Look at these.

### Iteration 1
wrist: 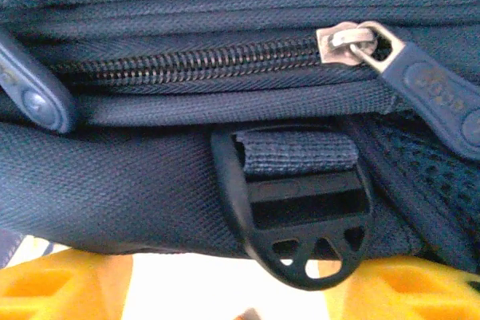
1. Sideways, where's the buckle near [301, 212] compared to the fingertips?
Right 1.7 centimeters

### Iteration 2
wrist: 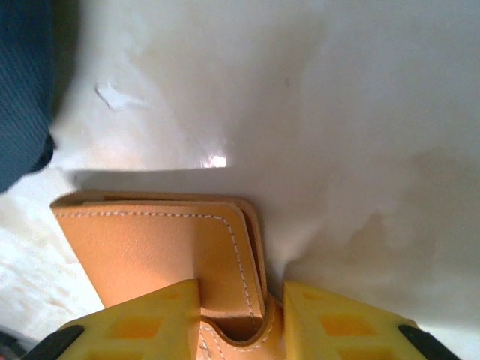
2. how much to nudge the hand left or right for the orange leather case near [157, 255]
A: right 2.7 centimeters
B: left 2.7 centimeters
B

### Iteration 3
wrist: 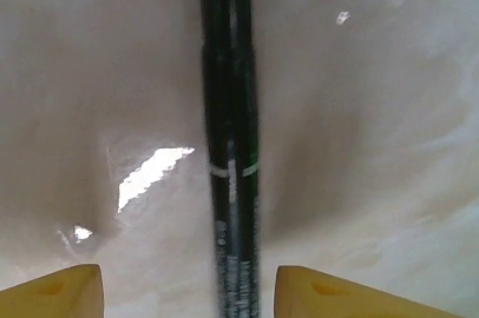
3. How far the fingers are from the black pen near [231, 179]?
2.6 centimeters

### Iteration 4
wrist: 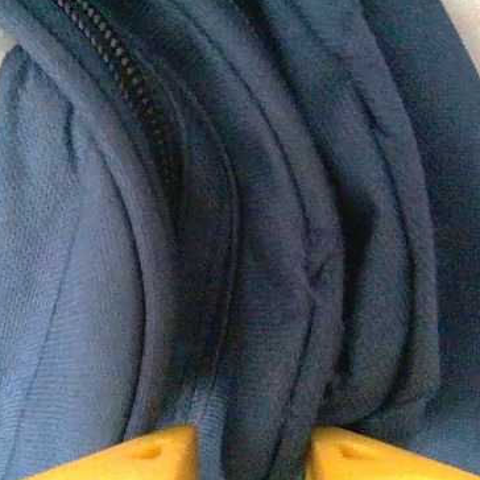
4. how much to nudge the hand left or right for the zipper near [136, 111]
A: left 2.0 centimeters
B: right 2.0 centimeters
A
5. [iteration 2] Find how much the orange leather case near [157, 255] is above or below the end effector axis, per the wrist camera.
Up 1.1 centimeters

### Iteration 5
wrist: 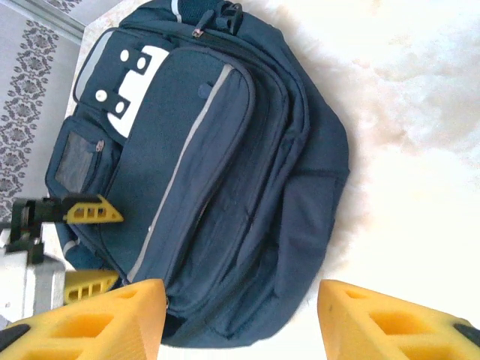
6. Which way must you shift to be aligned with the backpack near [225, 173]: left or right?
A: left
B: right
A
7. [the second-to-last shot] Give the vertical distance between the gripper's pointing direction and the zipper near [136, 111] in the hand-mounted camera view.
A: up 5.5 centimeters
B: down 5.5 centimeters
A
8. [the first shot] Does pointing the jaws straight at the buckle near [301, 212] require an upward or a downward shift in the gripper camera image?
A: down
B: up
B
